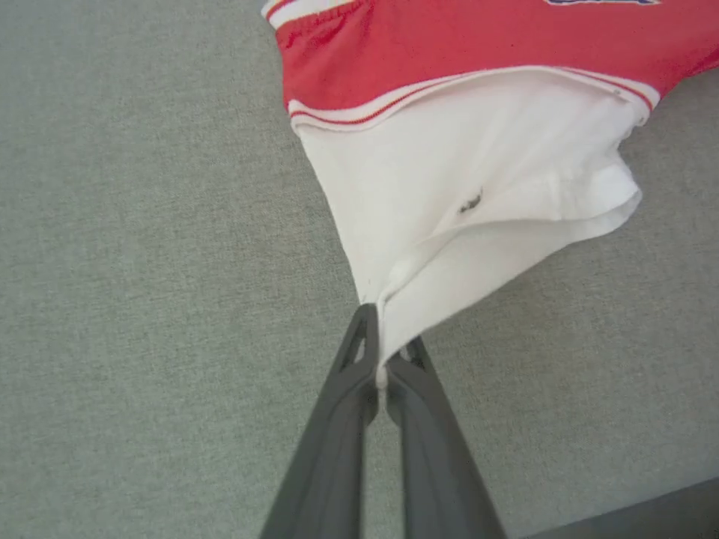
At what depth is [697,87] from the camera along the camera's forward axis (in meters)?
0.194

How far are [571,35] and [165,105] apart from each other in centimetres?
21.9

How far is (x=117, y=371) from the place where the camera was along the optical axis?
0.168m

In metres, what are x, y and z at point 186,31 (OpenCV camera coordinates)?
(-0.099, -0.138, 0.222)

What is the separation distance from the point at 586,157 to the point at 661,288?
0.252ft

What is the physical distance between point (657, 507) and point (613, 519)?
2.3cm

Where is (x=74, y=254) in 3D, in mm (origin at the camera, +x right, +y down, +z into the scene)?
(-135, -7, 183)

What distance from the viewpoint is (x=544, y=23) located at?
0.630ft

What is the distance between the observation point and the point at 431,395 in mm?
73

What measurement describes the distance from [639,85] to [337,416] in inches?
8.58

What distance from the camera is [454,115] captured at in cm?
17.7

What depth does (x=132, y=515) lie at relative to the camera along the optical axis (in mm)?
155

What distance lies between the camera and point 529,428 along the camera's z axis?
159mm

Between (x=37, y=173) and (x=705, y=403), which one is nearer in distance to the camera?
(x=705, y=403)

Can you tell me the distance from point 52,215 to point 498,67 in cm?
23.4

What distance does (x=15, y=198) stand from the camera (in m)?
0.196

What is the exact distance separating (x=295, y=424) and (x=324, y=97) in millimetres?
159

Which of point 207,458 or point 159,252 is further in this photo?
point 159,252

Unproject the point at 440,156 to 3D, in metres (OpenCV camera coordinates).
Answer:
(0.038, -0.053, 0.170)

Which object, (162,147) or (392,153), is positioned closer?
(392,153)

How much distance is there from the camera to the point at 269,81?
0.204 meters
